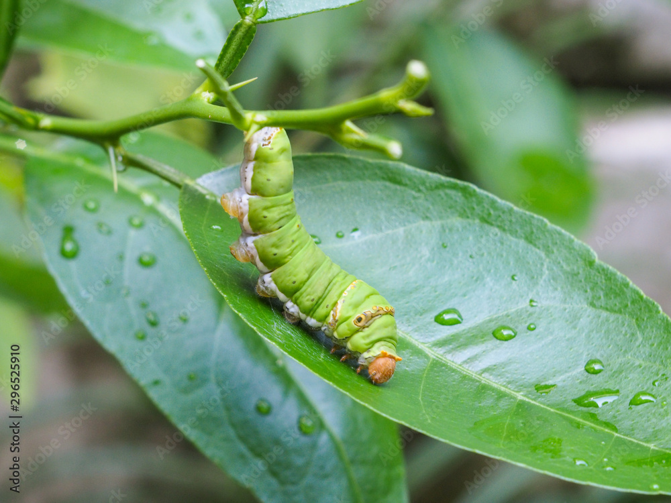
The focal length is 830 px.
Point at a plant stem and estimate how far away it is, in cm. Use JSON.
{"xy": [156, 168], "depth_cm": 11.9}
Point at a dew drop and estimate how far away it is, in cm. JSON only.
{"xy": [597, 398], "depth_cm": 10.2}
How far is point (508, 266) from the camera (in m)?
0.113
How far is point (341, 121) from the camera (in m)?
0.094
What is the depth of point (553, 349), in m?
0.106
